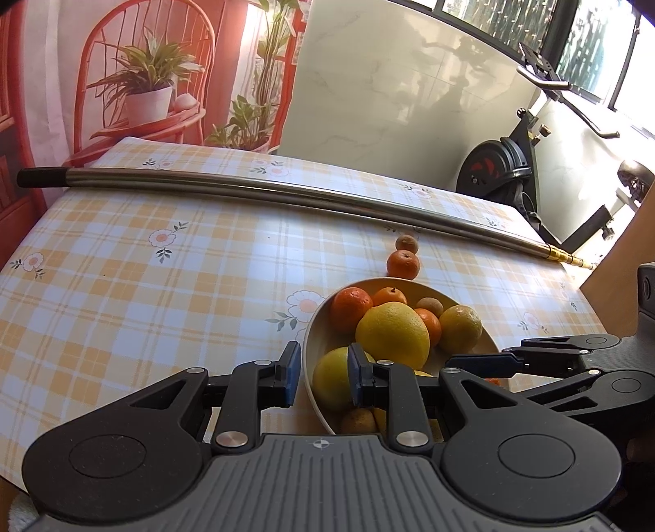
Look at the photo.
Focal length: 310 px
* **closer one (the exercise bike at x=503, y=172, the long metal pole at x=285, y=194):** long metal pole
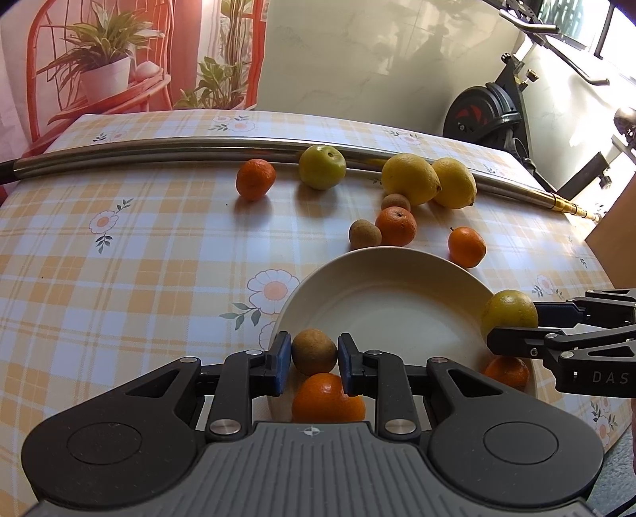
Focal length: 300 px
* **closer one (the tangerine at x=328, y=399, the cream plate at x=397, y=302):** tangerine
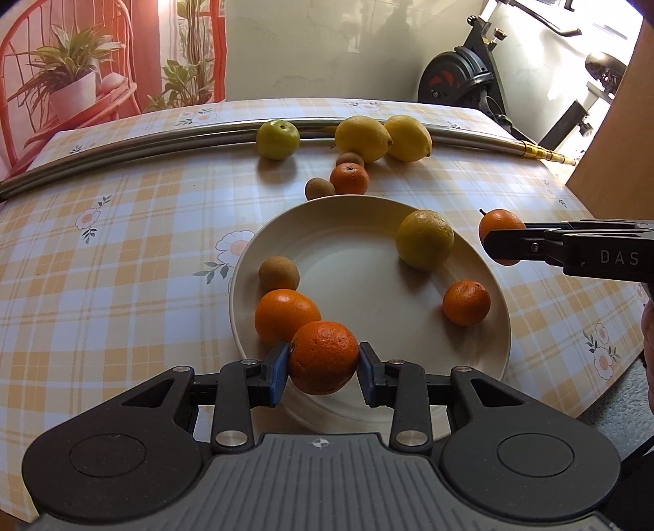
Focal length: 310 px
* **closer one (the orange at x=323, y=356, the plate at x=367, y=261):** orange
